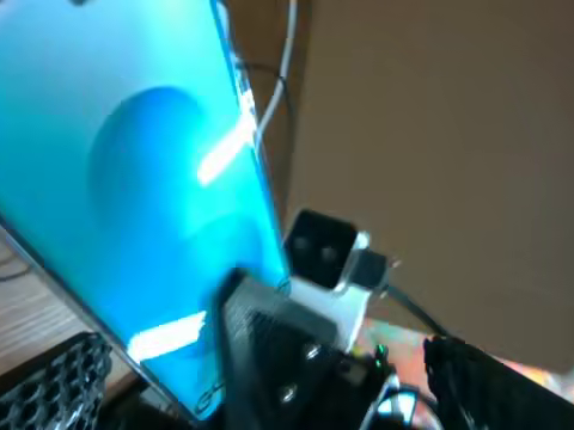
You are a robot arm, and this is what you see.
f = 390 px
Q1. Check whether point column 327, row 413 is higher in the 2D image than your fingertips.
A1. no

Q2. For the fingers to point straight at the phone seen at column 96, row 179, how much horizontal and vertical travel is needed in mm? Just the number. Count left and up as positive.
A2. (39, 42)

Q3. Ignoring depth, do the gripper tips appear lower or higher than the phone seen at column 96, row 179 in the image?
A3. lower

